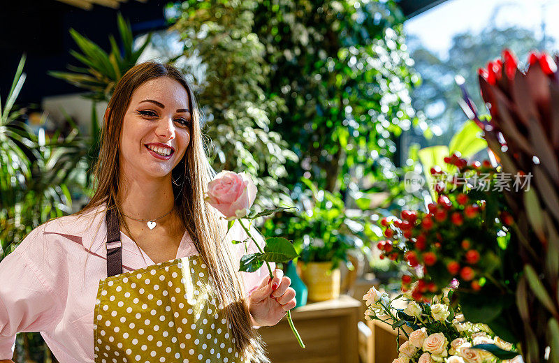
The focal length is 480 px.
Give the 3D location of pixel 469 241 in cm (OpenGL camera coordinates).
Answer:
(24, -8, -61)

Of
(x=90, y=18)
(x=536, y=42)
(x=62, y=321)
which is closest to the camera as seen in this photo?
(x=62, y=321)

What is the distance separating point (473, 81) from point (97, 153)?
224 cm

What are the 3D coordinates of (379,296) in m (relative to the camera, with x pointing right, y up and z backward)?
(0.23, -0.26, -1.07)

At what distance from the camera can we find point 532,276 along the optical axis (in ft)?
1.93

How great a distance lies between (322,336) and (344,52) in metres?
1.75

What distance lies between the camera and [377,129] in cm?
313

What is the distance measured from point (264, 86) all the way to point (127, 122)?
6.28 feet

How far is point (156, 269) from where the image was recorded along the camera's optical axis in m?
1.27

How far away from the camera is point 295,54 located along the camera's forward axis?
306 centimetres

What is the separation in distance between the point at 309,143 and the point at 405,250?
244 cm

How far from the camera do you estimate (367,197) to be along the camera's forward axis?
301cm

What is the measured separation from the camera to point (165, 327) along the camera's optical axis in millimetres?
1225

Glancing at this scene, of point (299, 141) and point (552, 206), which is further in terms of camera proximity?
point (299, 141)

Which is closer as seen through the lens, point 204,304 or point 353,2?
point 204,304

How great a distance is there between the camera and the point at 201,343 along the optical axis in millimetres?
1242

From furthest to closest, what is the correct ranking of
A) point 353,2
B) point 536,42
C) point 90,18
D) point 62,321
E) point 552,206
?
1. point 90,18
2. point 353,2
3. point 536,42
4. point 62,321
5. point 552,206

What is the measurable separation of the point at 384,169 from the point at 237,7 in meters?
1.43

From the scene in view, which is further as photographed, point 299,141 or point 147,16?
point 147,16

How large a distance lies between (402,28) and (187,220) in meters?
2.43

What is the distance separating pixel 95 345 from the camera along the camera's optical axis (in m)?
1.21

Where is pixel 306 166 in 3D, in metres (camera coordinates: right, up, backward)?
(0.18, 0.10, -3.25)

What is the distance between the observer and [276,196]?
2693mm
